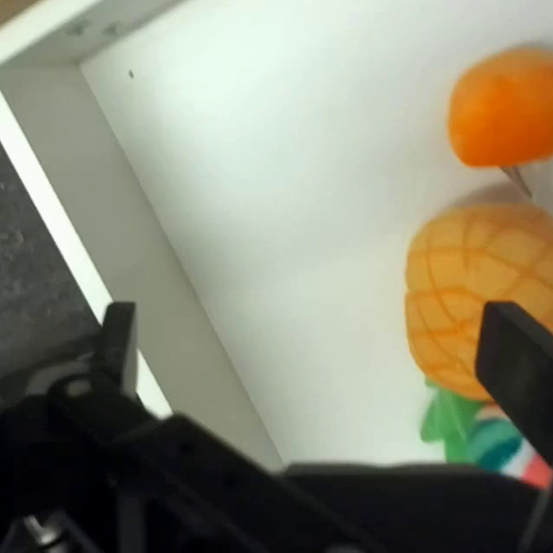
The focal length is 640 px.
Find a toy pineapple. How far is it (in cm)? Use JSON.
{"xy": [478, 267], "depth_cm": 28.4}
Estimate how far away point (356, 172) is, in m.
0.34
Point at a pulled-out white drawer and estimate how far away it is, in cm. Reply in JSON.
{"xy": [42, 179], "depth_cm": 29.9}
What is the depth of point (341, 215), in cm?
35.4
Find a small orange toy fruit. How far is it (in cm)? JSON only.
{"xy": [513, 107], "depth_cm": 27.4}
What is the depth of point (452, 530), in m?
0.08
